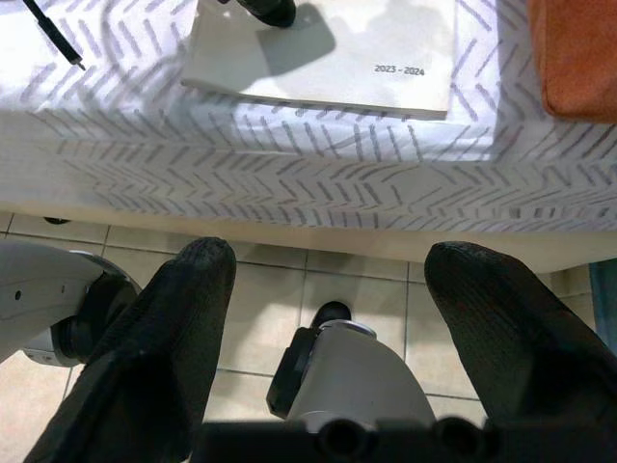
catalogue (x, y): (328, 53)
